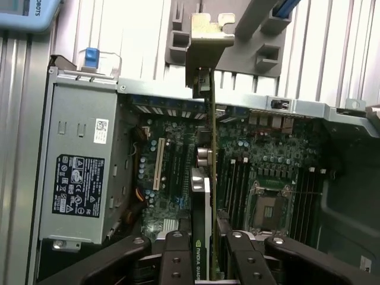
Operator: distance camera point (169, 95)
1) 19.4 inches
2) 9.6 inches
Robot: 2)
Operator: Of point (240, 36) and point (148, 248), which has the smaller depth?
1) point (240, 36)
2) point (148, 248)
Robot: 2)
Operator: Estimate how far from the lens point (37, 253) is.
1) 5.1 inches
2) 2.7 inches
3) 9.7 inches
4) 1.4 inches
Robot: 3)
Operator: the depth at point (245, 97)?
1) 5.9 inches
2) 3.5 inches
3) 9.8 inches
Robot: 3)
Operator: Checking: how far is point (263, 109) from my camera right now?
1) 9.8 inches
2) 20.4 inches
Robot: 1)
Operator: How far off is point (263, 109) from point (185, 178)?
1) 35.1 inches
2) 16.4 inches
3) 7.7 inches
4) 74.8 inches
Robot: 3)
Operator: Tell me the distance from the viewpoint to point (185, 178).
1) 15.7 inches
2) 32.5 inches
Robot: 1)
